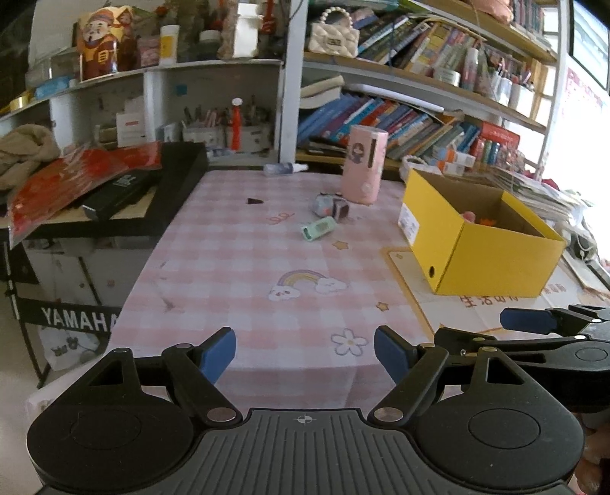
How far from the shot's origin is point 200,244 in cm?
42.7

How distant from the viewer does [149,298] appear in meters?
0.322

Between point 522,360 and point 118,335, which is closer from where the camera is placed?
point 522,360

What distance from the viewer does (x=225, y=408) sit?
62mm

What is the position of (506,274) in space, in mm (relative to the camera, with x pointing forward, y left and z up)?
(360, -308, -18)

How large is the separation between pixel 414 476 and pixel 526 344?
120 mm

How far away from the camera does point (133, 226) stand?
473mm

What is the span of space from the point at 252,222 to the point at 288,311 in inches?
8.88

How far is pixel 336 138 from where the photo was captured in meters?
0.793

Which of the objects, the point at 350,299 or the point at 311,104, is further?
the point at 311,104

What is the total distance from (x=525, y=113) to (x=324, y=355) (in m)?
1.033

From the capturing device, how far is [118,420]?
5.0cm

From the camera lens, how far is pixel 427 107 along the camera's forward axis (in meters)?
0.742

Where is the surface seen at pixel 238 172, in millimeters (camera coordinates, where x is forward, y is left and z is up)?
(713, 180, 239)

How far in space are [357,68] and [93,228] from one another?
0.767 metres

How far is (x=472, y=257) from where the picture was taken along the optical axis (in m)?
0.341

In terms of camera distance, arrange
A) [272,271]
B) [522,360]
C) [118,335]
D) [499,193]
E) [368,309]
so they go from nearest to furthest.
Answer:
[522,360]
[118,335]
[368,309]
[272,271]
[499,193]

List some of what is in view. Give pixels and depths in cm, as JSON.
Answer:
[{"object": "small bottle", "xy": [284, 168], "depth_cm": 70.0}, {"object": "small grey cube gadget", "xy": [331, 206], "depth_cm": 51.6}, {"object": "pink checked tablecloth", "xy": [244, 274], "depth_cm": 38.0}, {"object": "pink cylinder", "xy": [364, 166], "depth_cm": 56.4}, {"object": "mint green case", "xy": [317, 229], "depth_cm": 46.6}, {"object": "yellow cardboard box", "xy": [492, 251], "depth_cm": 33.5}]
